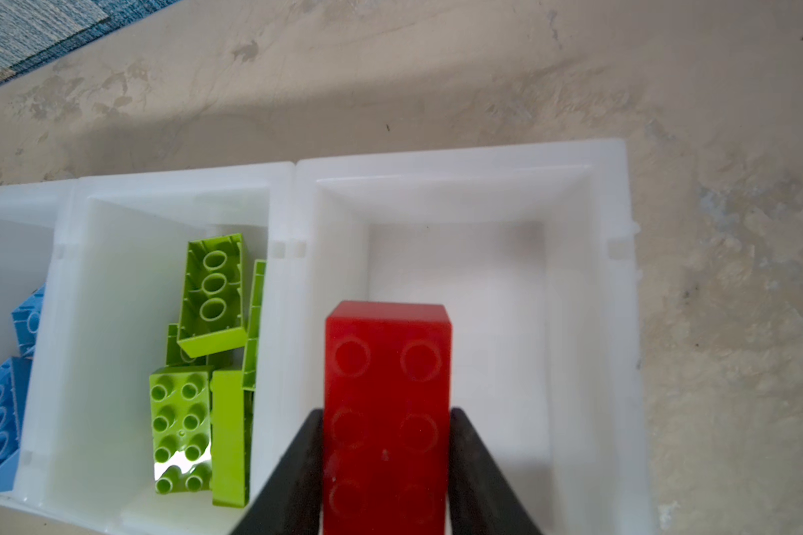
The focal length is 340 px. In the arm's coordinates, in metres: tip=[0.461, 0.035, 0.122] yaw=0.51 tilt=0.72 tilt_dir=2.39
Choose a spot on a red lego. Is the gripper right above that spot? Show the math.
Red lego: pixel (387, 341)
Where the gripper would land: (382, 437)
Offset right in the picture ≈ 0.006 m
Offset up in the picture ≈ 0.025 m
Picture right, in the arm's axes = (cos(yaw), sin(yaw)) = (cos(0.51), sin(0.51)) = (0.873, 0.488)
Picture up, in the arm's axes = (-sin(yaw), cos(yaw)) = (-0.488, 0.873)
Move = offset right * picture right + offset up * picture up = 0.006 * (0.873, 0.488) + 0.025 * (-0.488, 0.873) = (-0.007, 0.025) m
New position = tip + move = (0.461, 0.035) + (-0.007, 0.025) = (0.454, 0.060) m
Length of the move = sqrt((-0.007)^2 + 0.025^2) = 0.026 m
Lined up (within 0.02 m)? 0.026 >= 0.02, so no
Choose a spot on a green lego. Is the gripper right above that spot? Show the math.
Green lego: pixel (213, 318)
Where the gripper would land: (382, 437)
Offset right in the picture ≈ -0.114 m
Offset up in the picture ≈ 0.033 m
Picture right, in the arm's axes = (cos(yaw), sin(yaw)) = (cos(0.51), sin(0.51)) = (0.873, 0.488)
Picture up, in the arm's axes = (-sin(yaw), cos(yaw)) = (-0.488, 0.873)
Move = offset right * picture right + offset up * picture up = -0.114 * (0.873, 0.488) + 0.033 * (-0.488, 0.873) = (-0.116, -0.027) m
New position = tip + move = (0.461, 0.035) + (-0.116, -0.027) = (0.345, 0.008) m
Length of the move = sqrt((-0.116)^2 + (-0.027)^2) = 0.119 m
Lined up (within 0.02 m)? 0.119 >= 0.02, so no
